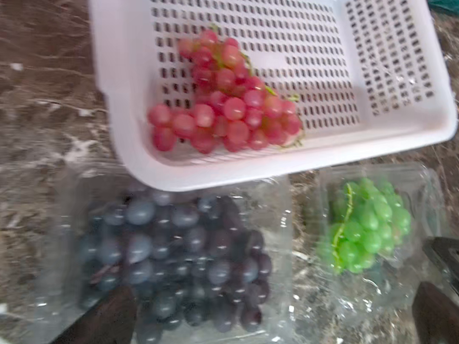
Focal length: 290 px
> As the image shows it, is the dark grapes near (175,254) left or right of the dark-grape container near (282,225)?
1) left 2) right
1
> Assume the gripper stays where it is. Does the red grapes near (228,100) need to move right to align with it?
1) Yes 2) No
1
> To reach the red grapes near (228,100), which vertical direction in the picture must the dark-grape container near (282,225) travel?
1) up 2) down
1
> Tell me whether the red grapes near (228,100) needs to go down or up in the image to reach the dark grapes near (175,254).
1) down 2) up
1
